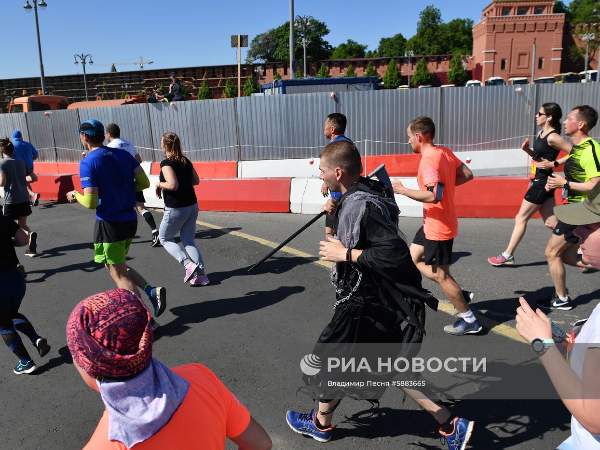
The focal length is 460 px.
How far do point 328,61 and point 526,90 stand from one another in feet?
170

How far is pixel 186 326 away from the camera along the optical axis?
4.69 meters

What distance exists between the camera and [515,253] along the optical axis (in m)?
6.52

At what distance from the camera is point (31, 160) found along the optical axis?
9.93 metres

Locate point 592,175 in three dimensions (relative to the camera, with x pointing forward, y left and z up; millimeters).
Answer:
(4669, -2901, 489)

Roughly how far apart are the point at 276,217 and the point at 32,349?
5.32m

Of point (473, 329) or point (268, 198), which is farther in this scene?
point (268, 198)

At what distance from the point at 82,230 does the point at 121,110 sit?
10.7 m

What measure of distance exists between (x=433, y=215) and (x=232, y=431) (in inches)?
120

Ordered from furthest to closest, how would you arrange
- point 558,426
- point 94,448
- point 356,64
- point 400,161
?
1. point 356,64
2. point 400,161
3. point 558,426
4. point 94,448

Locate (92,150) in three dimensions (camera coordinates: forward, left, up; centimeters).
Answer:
(445, 200, 72)

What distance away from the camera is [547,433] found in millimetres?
3033

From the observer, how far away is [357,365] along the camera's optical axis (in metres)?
2.81

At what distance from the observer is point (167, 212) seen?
5.67m

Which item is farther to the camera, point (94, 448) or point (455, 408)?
point (455, 408)

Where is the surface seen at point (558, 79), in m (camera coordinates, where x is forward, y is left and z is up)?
(43.14, -23.74, 13.35)

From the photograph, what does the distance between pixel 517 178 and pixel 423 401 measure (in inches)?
259

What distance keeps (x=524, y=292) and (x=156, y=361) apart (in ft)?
16.1

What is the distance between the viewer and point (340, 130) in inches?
216

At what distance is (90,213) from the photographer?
10.3 metres

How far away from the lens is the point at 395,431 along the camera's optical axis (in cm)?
309

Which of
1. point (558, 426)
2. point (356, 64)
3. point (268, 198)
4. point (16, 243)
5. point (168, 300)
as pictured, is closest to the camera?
point (558, 426)
